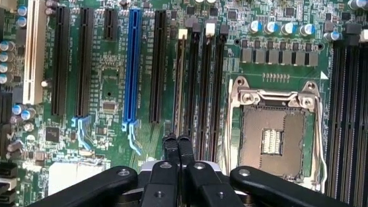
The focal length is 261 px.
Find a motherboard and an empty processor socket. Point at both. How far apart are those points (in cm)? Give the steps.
Motherboard: pixel (104, 82), depth ≈ 21.8 cm
Empty processor socket: pixel (272, 138), depth ≈ 20.9 cm
Gap in the image plane ≈ 14.4 cm
Depth gap = 21.8 - 20.9 = 0.9 cm
Distance = √(gap in the image plane² + depth gap²) = √(14.4² + 0.9²) = 14.4 cm
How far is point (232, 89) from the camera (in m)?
0.209
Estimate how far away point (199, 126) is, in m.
0.210
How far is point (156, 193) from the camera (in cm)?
8.7
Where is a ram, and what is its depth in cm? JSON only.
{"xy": [179, 82], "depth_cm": 21.1}
